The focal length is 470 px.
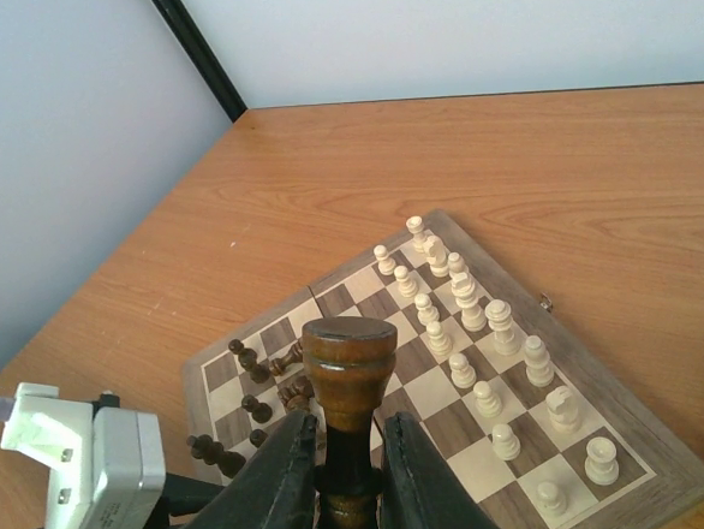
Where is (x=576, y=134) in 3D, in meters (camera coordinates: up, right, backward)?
(0.132, 0.226, -0.475)

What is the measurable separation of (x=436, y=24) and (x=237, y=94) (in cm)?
42.8

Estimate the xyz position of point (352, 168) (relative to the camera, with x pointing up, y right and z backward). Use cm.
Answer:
(11.8, 0.1, -58.6)

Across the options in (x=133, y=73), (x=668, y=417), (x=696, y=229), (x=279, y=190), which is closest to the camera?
(x=668, y=417)

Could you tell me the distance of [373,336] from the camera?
83mm

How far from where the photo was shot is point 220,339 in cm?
43.9

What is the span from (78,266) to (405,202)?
1.690ft

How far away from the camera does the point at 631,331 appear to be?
325 millimetres

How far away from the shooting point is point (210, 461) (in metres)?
0.32

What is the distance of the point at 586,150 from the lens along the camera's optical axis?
45.3cm

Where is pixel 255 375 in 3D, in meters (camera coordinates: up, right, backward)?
(-0.091, -0.079, -0.382)

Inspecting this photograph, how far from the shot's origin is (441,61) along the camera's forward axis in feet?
1.98

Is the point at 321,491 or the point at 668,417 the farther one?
the point at 668,417

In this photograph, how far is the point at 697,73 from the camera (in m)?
0.47

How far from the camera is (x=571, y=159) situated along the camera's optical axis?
0.45 meters

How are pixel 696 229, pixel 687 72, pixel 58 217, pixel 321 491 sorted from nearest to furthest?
pixel 321 491 → pixel 696 229 → pixel 687 72 → pixel 58 217

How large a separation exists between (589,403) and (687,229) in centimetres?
17.7

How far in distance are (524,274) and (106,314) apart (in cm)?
49.5

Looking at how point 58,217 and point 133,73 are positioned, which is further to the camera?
point 133,73

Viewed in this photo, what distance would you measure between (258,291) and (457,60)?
0.38 metres

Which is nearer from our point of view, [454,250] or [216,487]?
[216,487]

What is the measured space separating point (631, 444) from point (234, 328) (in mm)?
354

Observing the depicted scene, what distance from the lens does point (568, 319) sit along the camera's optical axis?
0.35 metres
